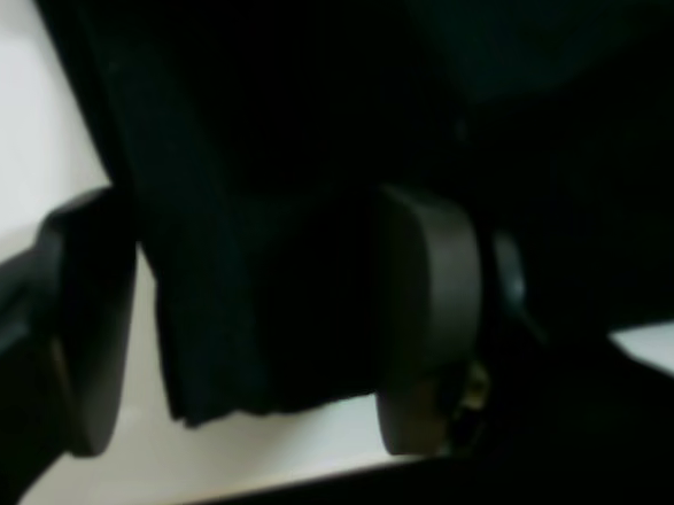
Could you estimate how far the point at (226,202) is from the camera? 11.4 cm
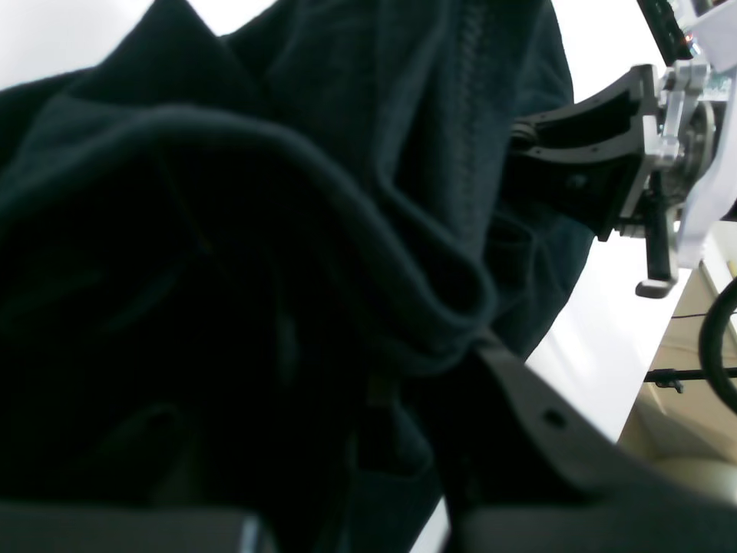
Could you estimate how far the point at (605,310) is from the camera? 29.5 cm
